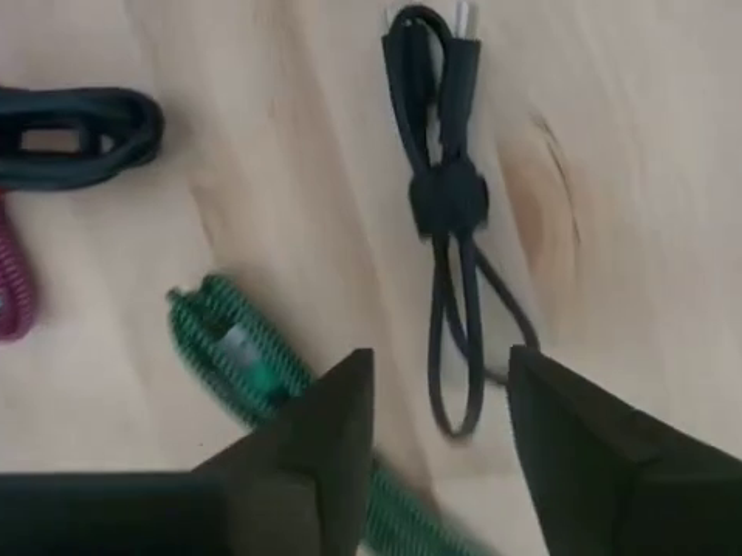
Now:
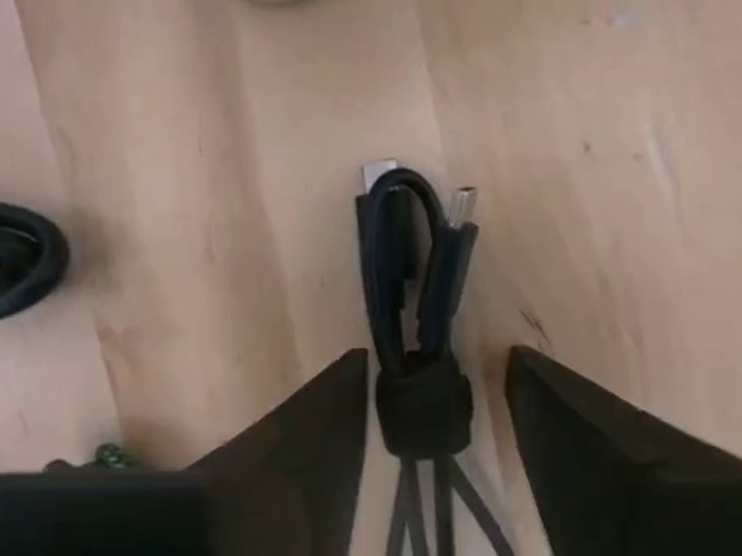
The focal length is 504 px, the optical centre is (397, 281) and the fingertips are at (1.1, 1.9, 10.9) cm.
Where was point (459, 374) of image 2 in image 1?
[475, 174]
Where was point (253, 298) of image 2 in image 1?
[310, 145]
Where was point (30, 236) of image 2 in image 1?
[130, 107]
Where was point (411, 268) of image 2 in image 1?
[430, 92]
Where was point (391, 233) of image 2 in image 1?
[411, 63]
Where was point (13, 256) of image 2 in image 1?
[119, 121]
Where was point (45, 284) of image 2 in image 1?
[147, 144]
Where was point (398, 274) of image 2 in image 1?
[420, 98]
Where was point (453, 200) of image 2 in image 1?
[456, 14]
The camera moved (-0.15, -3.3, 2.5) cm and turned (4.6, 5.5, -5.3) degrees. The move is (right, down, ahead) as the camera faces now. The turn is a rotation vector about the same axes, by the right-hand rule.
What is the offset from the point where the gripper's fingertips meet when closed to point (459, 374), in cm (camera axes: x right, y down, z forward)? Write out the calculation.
Same point in image 1: (475, 174)
Lens distortion: small
Corrected for the turn = (475, 174) rotated by (-4.6, -5.5, 5.3) degrees = (433, 222)
Parallax in y = 222 - 374 = -152 px
Pixels from centre = 222 - 281 = -59 px
Depth = (focal length * move down - pixels from centre * move ahead) / parallax = (504 * (-3.3) - (-59) * 2.5) / (-152) = (-1663.2 - (-147.5)) / (-152) = -1515.7 / (-152) = 10.0 cm
Right of the camera = (x - centre x) * depth / focal length = (459 - 397) * 10.0 / 504 = 1.2 cm
Down from the camera = (y - centre y) * depth / focal length = (374 - 281) * 10.0 / 504 = 1.8 cm
Offset = (right, down, depth) - fingertips = (1.2, 1.8, 10.0) - (1.1, 1.9, 10.9) = (0.1, -0.1, -0.9) cm
Between the fingers? yes
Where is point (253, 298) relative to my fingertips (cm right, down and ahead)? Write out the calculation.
Same point in image 1: (310, 145)
Lens distortion: small
Corrected for the turn = (310, 145) rotated by (-4.6, -5.5, 5.3) degrees = (273, 176)
Parallax in y = 176 - 298 = -122 px
Pixels from centre = 176 - 281 = -105 px
Depth = (focal length * move down - pixels from centre * move ahead) / parallax = (504 * (-3.3) - (-105) * 2.5) / (-122) = (-1663.2 - (-262.5)) / (-122) = -1400.7 / (-122) = 11.5 cm
Right of the camera = (x - centre x) * depth / focal length = (253 - 397) * 11.5 / 504 = -3.3 cm
Down from the camera = (y - centre y) * depth / focal length = (298 - 281) * 11.5 / 504 = 0.4 cm
Offset = (right, down, depth) - fingertips = (-3.3, 0.4, 11.5) - (1.1, 1.9, 10.9) = (-4.4, -1.5, 0.6) cm
Between the fingers? maybe
